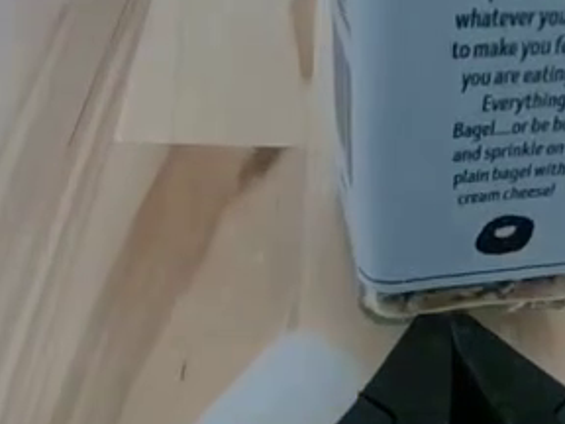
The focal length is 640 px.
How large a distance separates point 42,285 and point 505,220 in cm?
9.0

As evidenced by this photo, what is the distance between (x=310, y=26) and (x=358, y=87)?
10.1 centimetres

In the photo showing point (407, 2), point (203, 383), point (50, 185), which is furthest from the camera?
point (50, 185)

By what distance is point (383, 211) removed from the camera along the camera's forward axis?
0.298 feet

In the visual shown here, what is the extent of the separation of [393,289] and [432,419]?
0.125 ft

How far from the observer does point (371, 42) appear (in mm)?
74

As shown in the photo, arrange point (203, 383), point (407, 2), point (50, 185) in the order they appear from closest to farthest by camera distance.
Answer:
point (407, 2), point (203, 383), point (50, 185)

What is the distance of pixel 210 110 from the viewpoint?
6.25 inches

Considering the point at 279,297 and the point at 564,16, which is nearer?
the point at 564,16

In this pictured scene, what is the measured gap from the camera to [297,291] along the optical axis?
12.8 centimetres

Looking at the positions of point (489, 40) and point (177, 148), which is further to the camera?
point (177, 148)

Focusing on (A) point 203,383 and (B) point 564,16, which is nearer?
(B) point 564,16

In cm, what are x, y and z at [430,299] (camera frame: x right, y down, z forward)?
(2.6, 1.5, 10.8)

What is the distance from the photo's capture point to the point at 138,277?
5.21 inches

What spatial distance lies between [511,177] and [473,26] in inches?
0.97

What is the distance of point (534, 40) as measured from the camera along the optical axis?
72 mm

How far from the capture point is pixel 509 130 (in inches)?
3.19

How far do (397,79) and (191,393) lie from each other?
7.0cm

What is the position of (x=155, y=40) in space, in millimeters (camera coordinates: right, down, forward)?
(-32, -44, 174)

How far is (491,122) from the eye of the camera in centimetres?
8.0

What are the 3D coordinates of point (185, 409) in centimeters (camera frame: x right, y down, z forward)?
(-1.7, 3.5, 11.5)

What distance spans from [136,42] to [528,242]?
11.9 cm

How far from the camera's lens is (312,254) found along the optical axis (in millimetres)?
133
